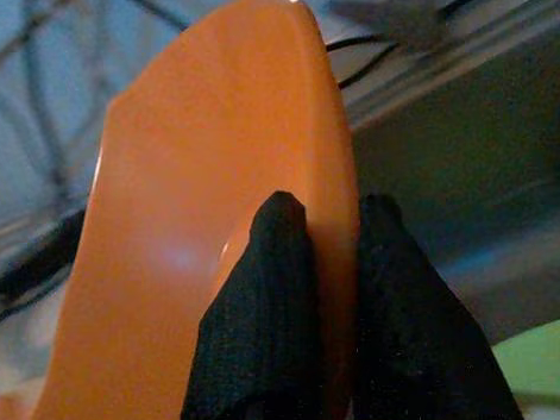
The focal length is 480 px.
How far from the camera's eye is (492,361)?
6.3 centimetres

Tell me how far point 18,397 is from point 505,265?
0.351 meters

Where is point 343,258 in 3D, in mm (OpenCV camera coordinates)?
(10, 8, 80)

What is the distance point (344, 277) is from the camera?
0.258 ft

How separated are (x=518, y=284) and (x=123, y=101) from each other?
12.09 inches

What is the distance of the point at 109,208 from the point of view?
9.03 inches

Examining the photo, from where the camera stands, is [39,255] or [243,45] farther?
[39,255]

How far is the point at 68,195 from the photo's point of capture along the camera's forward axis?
1.692 feet

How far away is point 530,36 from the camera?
29.2cm

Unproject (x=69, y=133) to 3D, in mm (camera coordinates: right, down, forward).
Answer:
(-210, -76, 471)

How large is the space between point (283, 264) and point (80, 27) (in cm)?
41.3

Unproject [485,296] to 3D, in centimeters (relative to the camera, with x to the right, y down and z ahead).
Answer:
(15.8, 6.7, 36.4)

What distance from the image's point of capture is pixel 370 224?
0.266ft

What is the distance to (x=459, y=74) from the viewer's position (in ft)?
1.024

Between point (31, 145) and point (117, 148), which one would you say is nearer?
point (117, 148)

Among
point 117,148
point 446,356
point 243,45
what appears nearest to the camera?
point 446,356

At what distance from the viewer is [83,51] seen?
42.0cm

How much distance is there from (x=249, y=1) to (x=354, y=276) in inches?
3.99

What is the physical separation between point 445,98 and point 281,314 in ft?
0.973

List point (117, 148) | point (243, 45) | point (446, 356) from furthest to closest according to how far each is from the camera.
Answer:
point (117, 148)
point (243, 45)
point (446, 356)

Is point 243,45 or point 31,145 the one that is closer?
point 243,45

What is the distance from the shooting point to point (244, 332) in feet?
0.208

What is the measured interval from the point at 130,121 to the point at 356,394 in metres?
0.184
